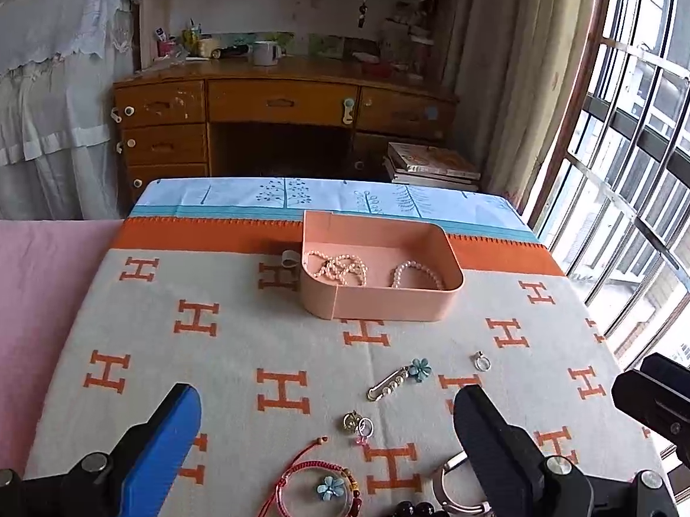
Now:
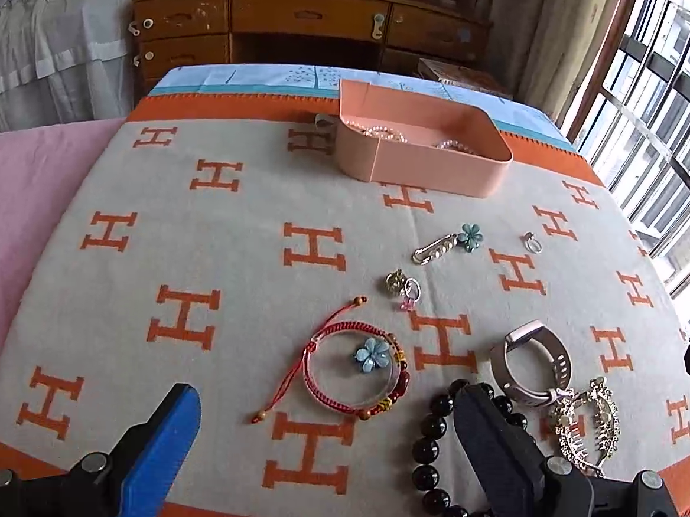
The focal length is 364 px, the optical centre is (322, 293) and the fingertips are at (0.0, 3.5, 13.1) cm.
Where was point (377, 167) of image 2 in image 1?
[337, 308]
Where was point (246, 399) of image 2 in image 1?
out of view
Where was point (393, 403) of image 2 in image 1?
out of view
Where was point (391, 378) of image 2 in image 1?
[346, 504]
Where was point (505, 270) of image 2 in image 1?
[453, 393]
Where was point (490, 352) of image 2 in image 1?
[433, 473]
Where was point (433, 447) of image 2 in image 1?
out of view
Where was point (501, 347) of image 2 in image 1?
[440, 472]
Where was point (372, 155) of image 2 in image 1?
[332, 299]
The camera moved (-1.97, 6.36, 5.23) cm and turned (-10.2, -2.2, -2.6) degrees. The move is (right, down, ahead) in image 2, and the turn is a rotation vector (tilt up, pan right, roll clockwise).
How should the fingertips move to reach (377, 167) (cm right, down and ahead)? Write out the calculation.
Match in image 1: (337, 308)
Lens distortion: too large to triangulate
Depth ≈ 31.1 cm
Right of the camera ≈ 5.0 cm
Down from the camera ≈ -11.3 cm
Offset = (right, down, depth) - fingertips = (5.0, -11.3, 31.1) - (0.0, 3.5, 13.1) = (5.0, -14.8, 18.0) cm
Between the fingers? no
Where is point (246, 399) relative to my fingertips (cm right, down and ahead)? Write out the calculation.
Match in image 1: out of view, so can't triangulate
Depth ≈ 20.1 cm
Right of the camera ≈ -4.4 cm
Down from the camera ≈ 6.1 cm
Offset = (right, down, depth) - fingertips = (-4.4, 6.1, 20.1) - (0.0, 3.5, 13.1) = (-4.4, 2.6, 7.0) cm
Between the fingers? no
